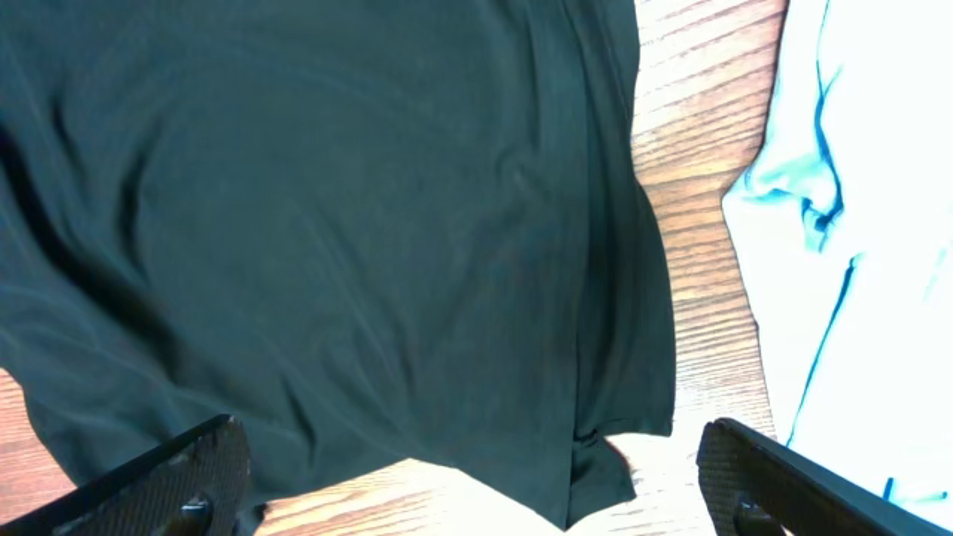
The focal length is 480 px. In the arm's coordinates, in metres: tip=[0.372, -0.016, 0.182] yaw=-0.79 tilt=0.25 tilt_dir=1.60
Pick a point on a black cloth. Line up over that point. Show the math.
Black cloth: at (332, 243)
Spot straight below the gripper: (535, 243)
Offset right in the image ≈ -0.127 m
Offset up in the image ≈ -0.006 m
Image right, in the arm's axes = (cos(yaw), sin(yaw)) = (cos(-0.79), sin(-0.79)) = (0.704, -0.710)
Image up, in the arm's axes = (-sin(yaw), cos(yaw)) = (0.710, 0.704)
Move = offset right × image right + offset up × image up = -0.127 × (0.704, -0.710) + (-0.006) × (0.710, 0.704) = (-0.094, 0.086) m
Goal = tip + move = (0.372, -0.016) + (-0.094, 0.086) = (0.278, 0.070) m
Length of the move = √((-0.094)² + 0.086²) = 0.127 m
Already lined up (within 0.02 m)? 0.127 ≥ 0.02, so no
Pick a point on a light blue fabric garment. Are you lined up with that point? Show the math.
Light blue fabric garment: at (839, 203)
Spot straight below the gripper: (535, 243)
Offset right in the image ≈ 0.135 m
Offset up in the image ≈ 0.031 m
Image right, in the arm's axes = (cos(yaw), sin(yaw)) = (cos(-0.79), sin(-0.79)) = (0.704, -0.710)
Image up, in the arm's axes = (-sin(yaw), cos(yaw)) = (0.710, 0.704)
Move = offset right × image right + offset up × image up = 0.135 × (0.704, -0.710) + 0.031 × (0.710, 0.704) = (0.117, -0.074) m
Goal = tip + move = (0.372, -0.016) + (0.117, -0.074) = (0.489, -0.090) m
Length of the move = √(0.117² + (-0.074)²) = 0.138 m
Lined up (within 0.02 m)? 0.138 ≥ 0.02, so no
